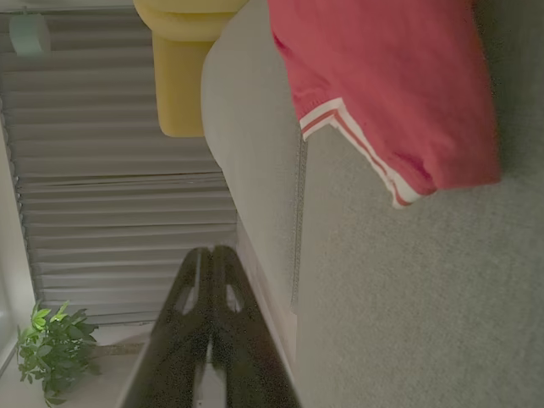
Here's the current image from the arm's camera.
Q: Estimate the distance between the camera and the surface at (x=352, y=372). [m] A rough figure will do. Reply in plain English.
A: 0.3 m, roughly.
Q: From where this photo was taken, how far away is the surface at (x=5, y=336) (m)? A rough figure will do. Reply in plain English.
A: 3.7 m, roughly.
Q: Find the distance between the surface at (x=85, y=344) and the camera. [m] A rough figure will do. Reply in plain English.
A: It's 3.4 m away.
